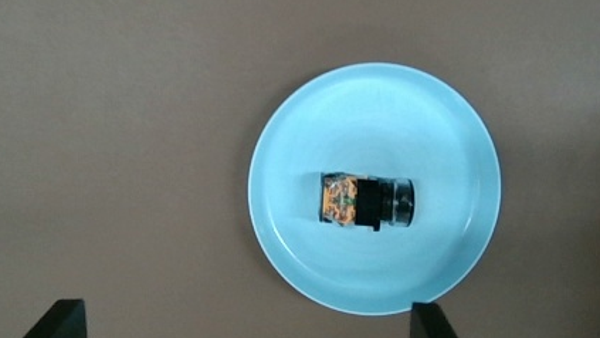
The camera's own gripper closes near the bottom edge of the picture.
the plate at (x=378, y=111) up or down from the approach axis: up
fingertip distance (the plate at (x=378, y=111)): 11 in
